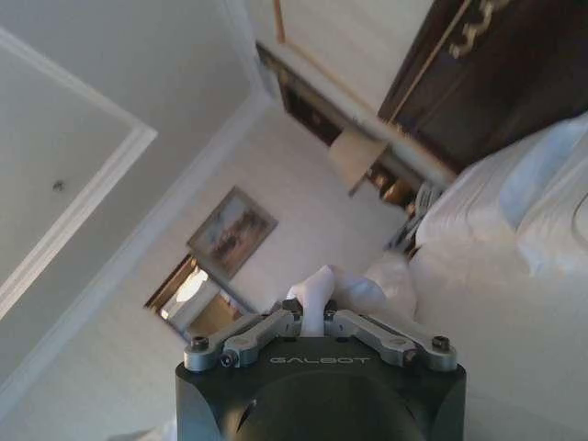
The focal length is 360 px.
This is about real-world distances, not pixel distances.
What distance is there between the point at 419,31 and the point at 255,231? My estimate is 2.65 m.
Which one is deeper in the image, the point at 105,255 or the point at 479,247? The point at 105,255, I'd say.
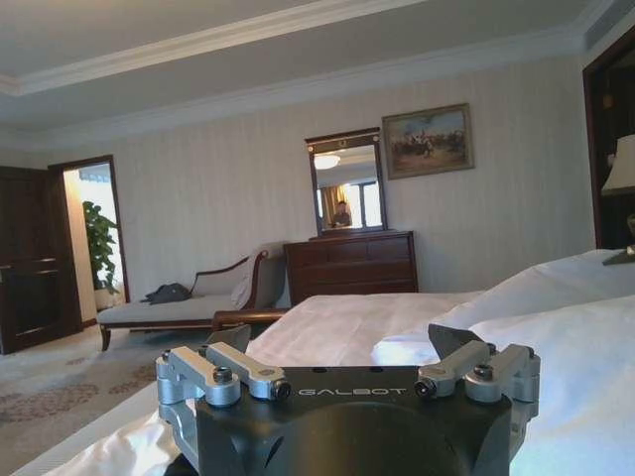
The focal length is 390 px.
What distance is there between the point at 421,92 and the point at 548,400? My estimate is 3.57 m.
